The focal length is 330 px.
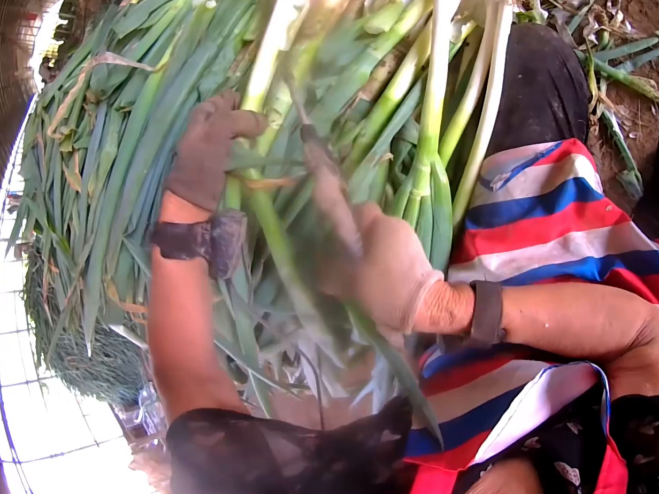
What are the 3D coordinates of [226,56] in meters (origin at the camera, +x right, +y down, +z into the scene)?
(-0.140, -0.248, 0.364)

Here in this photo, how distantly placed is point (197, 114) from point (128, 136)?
0.164 metres

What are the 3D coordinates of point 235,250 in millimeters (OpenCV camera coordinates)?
(-96, 5, 326)

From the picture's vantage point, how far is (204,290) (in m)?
0.340

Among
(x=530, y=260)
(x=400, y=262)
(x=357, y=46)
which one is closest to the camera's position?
(x=400, y=262)

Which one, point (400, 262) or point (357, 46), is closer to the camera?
point (400, 262)

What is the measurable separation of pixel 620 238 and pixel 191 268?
0.462 m

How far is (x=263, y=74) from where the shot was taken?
31.0 centimetres

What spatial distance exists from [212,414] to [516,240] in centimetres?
34.8

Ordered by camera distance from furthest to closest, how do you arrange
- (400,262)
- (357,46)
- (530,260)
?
(357,46), (530,260), (400,262)

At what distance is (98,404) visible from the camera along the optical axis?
2.327 meters

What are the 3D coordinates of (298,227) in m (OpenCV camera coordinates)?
(-0.038, -0.024, 0.404)

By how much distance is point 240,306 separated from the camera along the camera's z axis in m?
0.400

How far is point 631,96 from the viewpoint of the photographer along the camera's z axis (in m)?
0.451

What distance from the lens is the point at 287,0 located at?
29.4cm

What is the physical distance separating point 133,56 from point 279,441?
1.589ft

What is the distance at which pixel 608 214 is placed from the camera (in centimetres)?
26.6

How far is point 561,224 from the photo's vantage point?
11.35 inches

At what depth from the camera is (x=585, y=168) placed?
27.2 centimetres

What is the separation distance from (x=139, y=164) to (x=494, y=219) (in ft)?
1.411

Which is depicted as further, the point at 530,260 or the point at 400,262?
the point at 530,260

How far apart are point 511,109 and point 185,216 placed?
1.203 feet
